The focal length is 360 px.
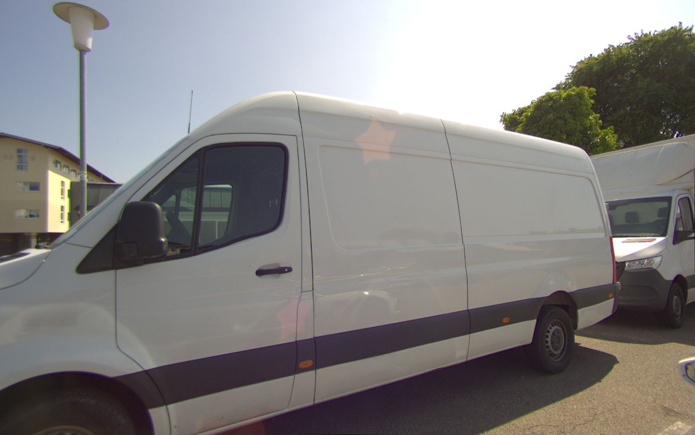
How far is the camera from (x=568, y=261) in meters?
4.13

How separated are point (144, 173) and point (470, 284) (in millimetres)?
2747

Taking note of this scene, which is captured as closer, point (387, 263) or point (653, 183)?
point (387, 263)

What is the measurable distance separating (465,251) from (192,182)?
7.78 feet

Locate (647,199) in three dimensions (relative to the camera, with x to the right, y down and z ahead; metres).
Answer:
(5.29, -0.35, 6.34)

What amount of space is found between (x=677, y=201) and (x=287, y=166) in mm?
7822

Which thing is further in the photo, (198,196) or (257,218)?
(257,218)

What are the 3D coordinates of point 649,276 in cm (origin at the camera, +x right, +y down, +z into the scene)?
(461, 84, 548)

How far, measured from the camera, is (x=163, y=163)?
2221 mm

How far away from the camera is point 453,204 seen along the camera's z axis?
131 inches

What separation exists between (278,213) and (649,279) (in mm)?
6014

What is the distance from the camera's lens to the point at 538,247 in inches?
152

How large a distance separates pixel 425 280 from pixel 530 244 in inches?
63.7

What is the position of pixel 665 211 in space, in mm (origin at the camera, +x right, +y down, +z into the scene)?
(5389, -135, 6081)

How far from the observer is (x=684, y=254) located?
6119 mm

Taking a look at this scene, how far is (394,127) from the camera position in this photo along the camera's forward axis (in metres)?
3.14

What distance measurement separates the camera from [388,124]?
3.13 metres

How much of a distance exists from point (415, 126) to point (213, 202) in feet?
6.28

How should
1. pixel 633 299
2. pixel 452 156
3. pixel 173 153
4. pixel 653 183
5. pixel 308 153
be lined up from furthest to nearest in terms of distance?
pixel 653 183 > pixel 633 299 > pixel 452 156 > pixel 308 153 > pixel 173 153

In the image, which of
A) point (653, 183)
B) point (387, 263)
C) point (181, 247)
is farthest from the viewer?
point (653, 183)

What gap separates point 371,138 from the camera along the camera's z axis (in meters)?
2.98

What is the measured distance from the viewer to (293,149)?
8.42 feet

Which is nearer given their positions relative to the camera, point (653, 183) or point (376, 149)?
point (376, 149)
